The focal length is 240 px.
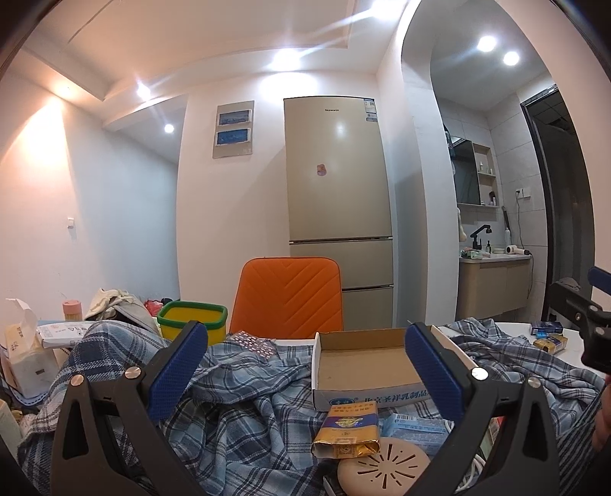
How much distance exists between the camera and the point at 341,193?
111.6 cm

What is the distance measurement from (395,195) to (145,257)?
3.085 metres

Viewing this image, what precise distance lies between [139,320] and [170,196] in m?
3.512

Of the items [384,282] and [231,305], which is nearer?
[384,282]

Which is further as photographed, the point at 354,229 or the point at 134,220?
the point at 134,220

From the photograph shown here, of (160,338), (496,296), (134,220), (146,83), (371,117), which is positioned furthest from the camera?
(134,220)

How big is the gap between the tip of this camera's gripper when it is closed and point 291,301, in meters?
0.607

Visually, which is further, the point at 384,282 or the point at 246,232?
the point at 246,232

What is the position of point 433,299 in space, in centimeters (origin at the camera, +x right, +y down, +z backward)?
(75.7, 26.4, -121.5)

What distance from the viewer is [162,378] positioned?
0.208 feet

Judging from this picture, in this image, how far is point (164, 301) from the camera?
8.527 ft

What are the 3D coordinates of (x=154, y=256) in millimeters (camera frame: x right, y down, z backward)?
(-2143, 26, -2867)

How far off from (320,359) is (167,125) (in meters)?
2.894

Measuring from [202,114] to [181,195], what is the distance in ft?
2.395

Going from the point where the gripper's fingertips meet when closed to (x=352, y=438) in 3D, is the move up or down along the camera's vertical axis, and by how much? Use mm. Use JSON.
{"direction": "down", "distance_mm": 119}

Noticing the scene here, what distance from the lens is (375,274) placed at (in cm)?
113.4

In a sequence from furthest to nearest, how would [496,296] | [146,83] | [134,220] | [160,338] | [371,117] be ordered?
[134,220], [146,83], [496,296], [371,117], [160,338]

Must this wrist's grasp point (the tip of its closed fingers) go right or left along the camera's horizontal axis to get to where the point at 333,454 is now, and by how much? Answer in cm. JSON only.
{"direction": "right", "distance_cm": 2.4}

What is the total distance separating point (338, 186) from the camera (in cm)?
111.5

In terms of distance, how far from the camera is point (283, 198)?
1625 mm

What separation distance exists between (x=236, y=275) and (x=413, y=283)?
1227 millimetres

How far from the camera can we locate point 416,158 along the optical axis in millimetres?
1228

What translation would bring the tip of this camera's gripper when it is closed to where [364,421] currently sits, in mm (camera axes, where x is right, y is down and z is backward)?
(57, 123, -46)

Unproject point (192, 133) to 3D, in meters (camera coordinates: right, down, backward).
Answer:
(-0.931, -1.009, -1.600)

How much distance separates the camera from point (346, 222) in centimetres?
112.2

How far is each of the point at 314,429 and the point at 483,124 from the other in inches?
106.71

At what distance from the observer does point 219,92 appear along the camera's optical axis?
1.581 metres
